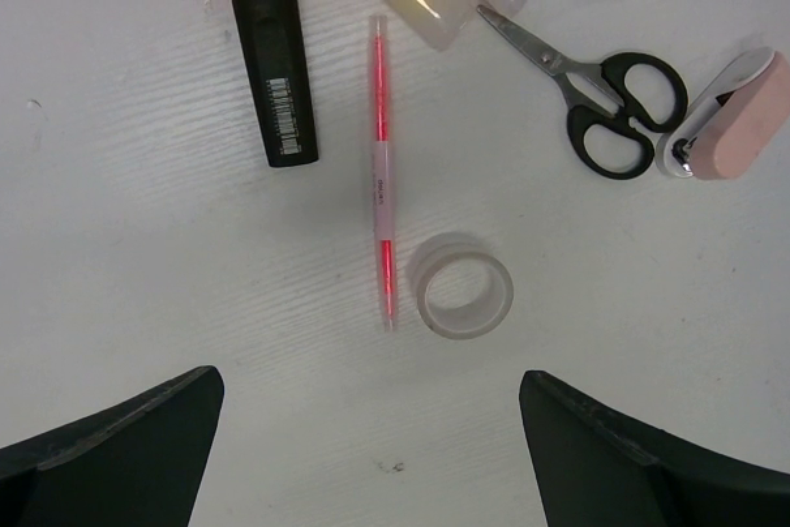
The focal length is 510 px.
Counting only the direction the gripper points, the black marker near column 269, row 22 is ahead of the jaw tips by 0.150 m.
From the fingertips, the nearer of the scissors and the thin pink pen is the thin pink pen.
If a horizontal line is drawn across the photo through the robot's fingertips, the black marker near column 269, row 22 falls above it.
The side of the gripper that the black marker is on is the left.
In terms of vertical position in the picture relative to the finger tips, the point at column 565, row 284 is further up.
